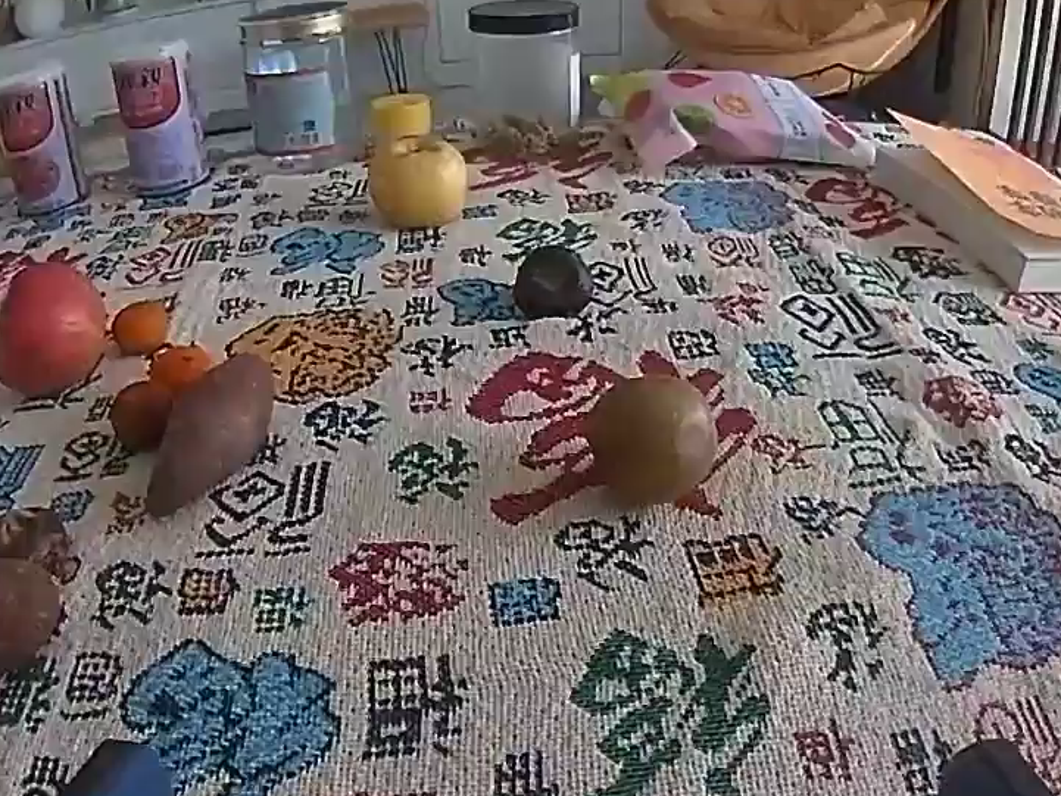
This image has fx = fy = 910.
In reality, the yellow apple is 6.1 cm wide.
Relative to the camera, the yellow apple sits at a depth of 52.8 cm.
Of the round fruit seen at (49, 320) and the book, the one in front from the camera's view is the round fruit.
